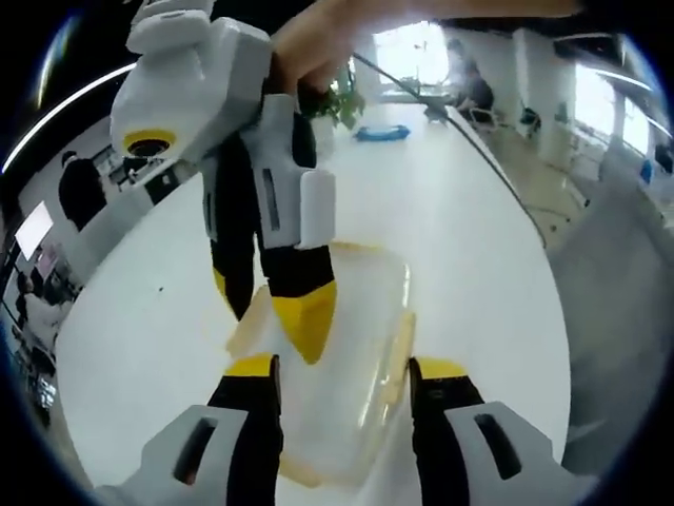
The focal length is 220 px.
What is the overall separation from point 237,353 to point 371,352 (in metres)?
0.14

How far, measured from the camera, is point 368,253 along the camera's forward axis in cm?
28.4

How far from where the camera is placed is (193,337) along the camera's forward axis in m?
0.22

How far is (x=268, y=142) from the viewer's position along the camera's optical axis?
0.08 m

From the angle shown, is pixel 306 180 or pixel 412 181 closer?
pixel 306 180

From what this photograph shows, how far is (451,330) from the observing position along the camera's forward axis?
7.45 inches

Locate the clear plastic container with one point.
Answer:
(348,316)

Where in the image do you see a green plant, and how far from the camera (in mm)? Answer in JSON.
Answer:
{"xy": [342, 105], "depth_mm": 578}

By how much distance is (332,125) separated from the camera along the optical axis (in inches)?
22.37

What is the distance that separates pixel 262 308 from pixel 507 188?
0.49 metres

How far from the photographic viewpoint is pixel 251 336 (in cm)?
21.6

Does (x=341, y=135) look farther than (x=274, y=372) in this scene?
Yes

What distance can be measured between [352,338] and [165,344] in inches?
9.98

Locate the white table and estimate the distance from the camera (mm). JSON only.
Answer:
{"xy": [495, 263], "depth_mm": 235}

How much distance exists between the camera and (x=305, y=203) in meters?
0.08

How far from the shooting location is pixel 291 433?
13.9 cm

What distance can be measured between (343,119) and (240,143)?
64.9cm

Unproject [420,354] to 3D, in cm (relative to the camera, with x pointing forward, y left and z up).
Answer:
(17.9, -7.0, -9.2)

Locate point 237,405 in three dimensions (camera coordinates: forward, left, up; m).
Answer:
(0.057, 0.036, -0.052)
